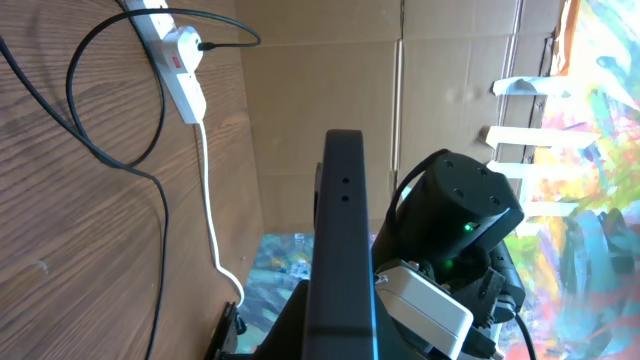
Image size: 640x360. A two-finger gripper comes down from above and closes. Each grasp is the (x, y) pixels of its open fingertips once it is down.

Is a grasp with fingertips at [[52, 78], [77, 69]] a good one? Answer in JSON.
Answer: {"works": true}

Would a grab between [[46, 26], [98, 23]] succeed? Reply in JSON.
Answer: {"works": true}

